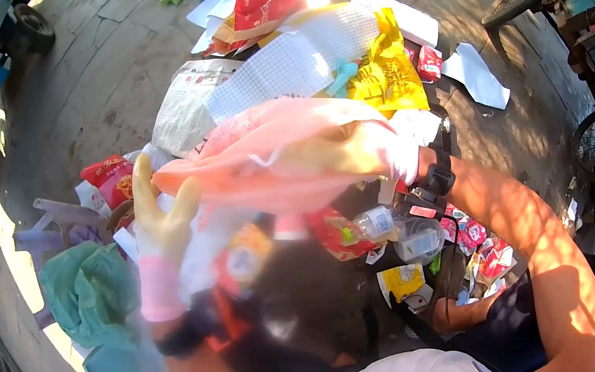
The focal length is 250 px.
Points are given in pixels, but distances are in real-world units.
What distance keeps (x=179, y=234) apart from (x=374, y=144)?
0.237m

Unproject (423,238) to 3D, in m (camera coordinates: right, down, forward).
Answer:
(0.331, 0.133, 0.582)

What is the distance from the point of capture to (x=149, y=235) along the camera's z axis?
0.233m

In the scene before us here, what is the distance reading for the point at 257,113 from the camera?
29.1 centimetres

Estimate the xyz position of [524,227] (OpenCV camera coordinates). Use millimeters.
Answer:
(292, 42, 215)

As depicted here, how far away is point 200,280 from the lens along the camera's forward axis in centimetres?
53.0

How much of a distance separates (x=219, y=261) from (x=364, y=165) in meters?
0.414

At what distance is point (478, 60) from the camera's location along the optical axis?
0.611m

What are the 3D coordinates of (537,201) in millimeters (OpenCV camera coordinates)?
(307, 7, 205)

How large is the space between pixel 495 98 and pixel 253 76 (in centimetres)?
78.4

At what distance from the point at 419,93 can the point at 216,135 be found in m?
0.539

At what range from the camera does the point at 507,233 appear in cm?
23.7

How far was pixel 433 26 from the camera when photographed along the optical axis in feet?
1.972

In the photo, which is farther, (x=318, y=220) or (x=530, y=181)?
(x=530, y=181)

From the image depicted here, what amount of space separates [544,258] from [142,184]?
0.492 meters

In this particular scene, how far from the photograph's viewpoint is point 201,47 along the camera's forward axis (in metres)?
0.620

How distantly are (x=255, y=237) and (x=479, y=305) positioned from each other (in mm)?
522

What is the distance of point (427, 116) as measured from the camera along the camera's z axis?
55.2cm

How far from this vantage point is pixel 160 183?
332 mm
